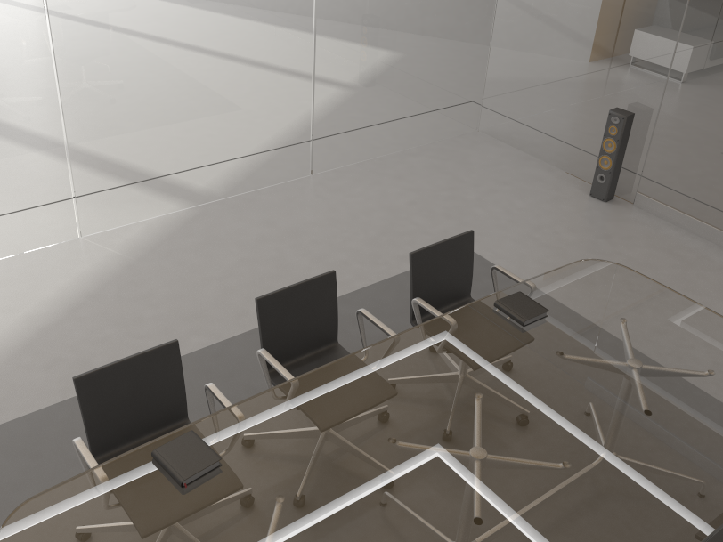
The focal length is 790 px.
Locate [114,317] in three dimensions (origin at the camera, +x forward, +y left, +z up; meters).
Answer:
(4.53, 1.43, -0.27)

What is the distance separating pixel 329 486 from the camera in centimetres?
261

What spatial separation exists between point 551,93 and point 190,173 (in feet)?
9.86

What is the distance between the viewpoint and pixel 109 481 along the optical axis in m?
2.57

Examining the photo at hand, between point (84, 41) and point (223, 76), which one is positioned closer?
point (84, 41)

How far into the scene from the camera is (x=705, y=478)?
275 centimetres

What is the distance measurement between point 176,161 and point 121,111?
560mm

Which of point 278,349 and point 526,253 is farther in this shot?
point 526,253

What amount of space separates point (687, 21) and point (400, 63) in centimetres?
212

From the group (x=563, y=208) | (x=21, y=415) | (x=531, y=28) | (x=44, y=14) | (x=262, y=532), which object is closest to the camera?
(x=262, y=532)

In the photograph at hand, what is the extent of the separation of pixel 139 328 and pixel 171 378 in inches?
56.2

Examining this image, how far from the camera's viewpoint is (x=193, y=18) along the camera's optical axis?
5.04 m

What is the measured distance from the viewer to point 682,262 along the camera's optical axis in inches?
214

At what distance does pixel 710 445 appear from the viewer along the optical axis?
9.47ft

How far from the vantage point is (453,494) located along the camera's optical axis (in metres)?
2.62

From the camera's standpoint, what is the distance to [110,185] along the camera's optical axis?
522cm

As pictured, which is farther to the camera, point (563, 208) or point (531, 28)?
point (531, 28)

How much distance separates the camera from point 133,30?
483cm

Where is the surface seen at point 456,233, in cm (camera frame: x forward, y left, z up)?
(560, -67, 26)

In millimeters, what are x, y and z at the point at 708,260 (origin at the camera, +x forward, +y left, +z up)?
(5483, -2386, 74)

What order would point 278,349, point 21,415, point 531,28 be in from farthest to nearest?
point 531,28 → point 21,415 → point 278,349

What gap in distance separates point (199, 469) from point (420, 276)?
1.62 metres

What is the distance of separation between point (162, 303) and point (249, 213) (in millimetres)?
1234
